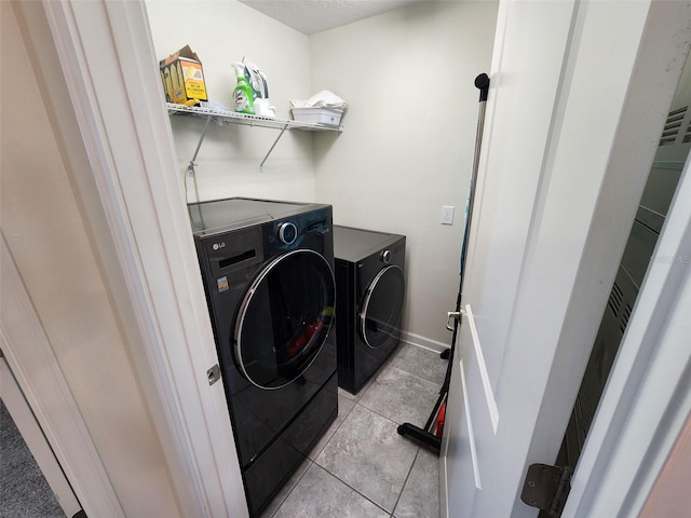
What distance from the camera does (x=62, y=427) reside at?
70 centimetres

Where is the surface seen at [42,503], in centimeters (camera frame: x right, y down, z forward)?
(-146, 118, 135)

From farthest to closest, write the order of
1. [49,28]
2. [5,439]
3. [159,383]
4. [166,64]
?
[5,439] > [166,64] > [159,383] > [49,28]

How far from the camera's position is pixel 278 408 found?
4.00 feet

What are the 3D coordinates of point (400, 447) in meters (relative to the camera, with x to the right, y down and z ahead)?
(0.30, 1.05, 1.57)

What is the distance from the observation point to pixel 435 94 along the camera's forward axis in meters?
1.80

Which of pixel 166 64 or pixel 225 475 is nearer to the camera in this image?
pixel 225 475

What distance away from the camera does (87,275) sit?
655 mm

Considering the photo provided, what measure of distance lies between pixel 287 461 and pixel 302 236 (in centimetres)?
109

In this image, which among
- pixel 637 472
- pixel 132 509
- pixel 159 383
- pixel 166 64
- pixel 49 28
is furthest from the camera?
pixel 166 64

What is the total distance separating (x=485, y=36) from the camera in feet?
5.22

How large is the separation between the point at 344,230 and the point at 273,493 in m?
1.68

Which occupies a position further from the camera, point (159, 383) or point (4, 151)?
point (159, 383)

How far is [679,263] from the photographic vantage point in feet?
0.91

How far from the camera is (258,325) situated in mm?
1033

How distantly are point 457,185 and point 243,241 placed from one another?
5.00 feet

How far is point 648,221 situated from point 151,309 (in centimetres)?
105

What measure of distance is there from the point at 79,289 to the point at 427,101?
1983mm

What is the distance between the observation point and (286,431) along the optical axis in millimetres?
1300

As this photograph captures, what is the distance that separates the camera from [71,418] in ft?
2.31

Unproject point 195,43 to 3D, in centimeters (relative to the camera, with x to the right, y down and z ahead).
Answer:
(-79, -114, 149)

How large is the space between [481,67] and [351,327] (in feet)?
5.62

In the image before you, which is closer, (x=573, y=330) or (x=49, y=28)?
(x=573, y=330)
